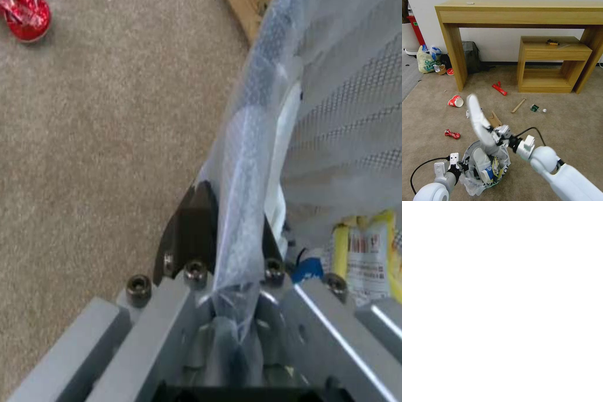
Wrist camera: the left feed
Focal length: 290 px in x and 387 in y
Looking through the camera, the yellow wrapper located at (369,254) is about 220 mm away.
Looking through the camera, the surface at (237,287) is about 95 mm away.
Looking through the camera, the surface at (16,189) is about 322 mm away.
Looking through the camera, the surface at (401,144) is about 193 mm away.
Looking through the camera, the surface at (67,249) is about 318 mm away.
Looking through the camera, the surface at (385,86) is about 183 mm away.
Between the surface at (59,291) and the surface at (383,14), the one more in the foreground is the surface at (383,14).
